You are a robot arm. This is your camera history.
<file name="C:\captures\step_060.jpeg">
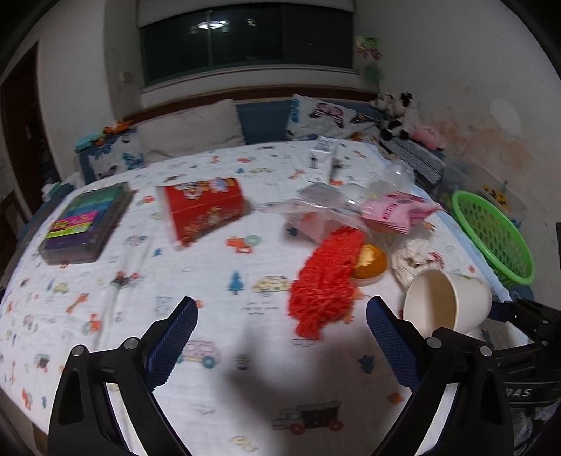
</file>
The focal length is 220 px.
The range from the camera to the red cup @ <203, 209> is 26.0 cm.
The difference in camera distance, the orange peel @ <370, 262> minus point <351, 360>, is 3.1 cm.
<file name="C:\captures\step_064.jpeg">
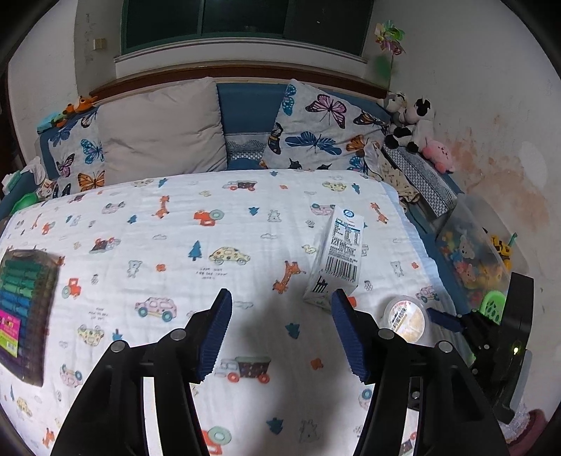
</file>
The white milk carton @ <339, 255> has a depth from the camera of 20.8 cm.
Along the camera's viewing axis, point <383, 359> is 6.4 cm out.
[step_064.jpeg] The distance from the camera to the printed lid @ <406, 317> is 20.9 cm.
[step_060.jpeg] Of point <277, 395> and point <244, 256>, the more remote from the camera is point <244, 256>.
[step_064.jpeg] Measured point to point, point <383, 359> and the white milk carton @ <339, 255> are 14.9 cm apart.
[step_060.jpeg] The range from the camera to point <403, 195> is 22.5 cm.
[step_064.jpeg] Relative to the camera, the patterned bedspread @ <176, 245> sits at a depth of 26.7 cm.
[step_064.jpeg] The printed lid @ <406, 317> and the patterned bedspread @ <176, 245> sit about 30.6 cm from each other.
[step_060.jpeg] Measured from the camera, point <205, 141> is 101.7 cm away.
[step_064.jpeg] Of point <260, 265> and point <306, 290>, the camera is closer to point <306, 290>.
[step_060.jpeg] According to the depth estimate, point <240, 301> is 21.4 cm from the camera.
